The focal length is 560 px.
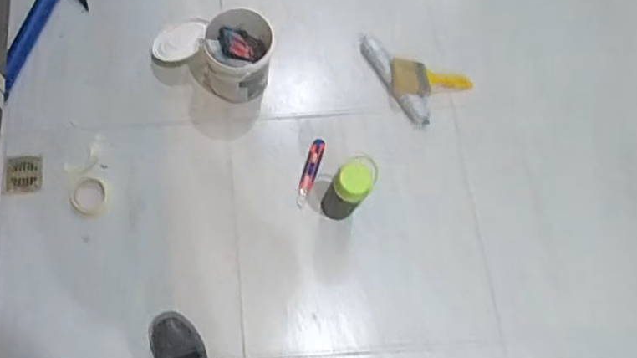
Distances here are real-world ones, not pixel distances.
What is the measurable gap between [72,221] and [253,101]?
573 millimetres

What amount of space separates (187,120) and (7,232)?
0.54m

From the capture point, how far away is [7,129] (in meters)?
1.40

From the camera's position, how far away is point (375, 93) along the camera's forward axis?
1.55 meters

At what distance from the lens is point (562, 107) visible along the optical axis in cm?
165.8

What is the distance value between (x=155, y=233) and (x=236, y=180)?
0.25 metres

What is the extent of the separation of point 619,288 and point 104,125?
137.9cm

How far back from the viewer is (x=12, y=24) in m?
1.42

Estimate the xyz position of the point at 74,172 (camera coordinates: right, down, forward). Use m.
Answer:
(-0.649, -0.015, 1.398)

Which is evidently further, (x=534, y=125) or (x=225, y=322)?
(x=534, y=125)

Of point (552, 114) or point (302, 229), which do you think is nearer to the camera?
point (302, 229)

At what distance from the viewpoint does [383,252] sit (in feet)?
4.77

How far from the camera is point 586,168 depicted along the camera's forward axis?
64.98 inches

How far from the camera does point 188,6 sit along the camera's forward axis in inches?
62.38

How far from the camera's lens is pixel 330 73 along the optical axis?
1.57m

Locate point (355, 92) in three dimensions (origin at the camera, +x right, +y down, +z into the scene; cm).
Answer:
(9.1, -23.8, 155.3)

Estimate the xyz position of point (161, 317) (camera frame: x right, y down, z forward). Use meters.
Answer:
(-0.369, 0.322, 1.279)

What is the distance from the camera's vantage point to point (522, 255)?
1.52 m

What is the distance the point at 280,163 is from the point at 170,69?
0.41 meters

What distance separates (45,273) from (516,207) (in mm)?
1213
